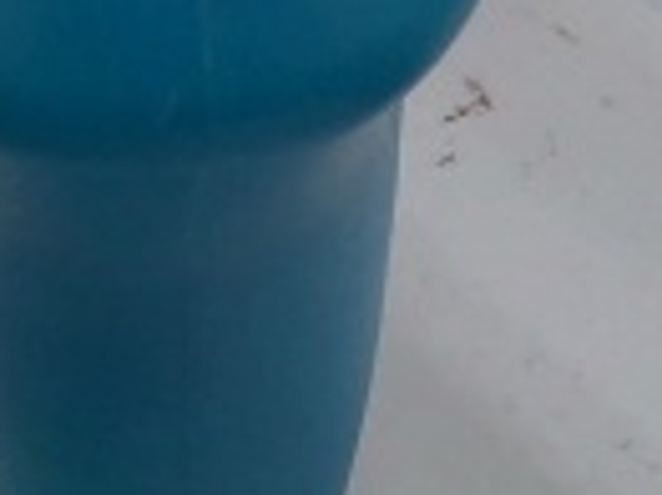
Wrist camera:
| distance from camera to the point at [517, 361] | 22 cm |
| point-to-point distance the bottle at [154, 138]–the point at [315, 371] | 4 cm |
| the point at [427, 391] distance from lens | 22 cm |
| camera range to the point at [234, 270] | 8 cm |
